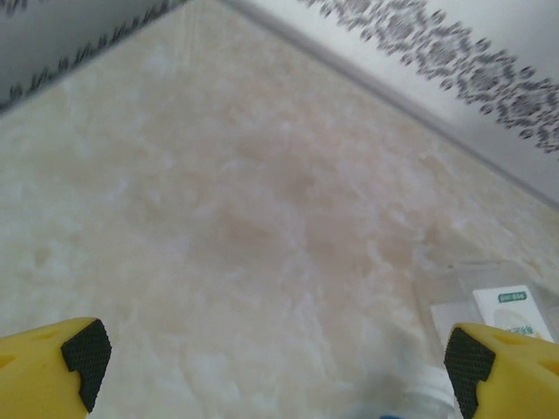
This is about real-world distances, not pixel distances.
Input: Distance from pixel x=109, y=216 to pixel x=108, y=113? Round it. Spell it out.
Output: eleven centimetres
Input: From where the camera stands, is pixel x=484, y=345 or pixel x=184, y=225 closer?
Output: pixel x=484, y=345
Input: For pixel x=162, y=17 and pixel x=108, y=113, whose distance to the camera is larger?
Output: pixel x=162, y=17
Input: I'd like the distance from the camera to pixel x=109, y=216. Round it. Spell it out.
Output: twenty-six centimetres
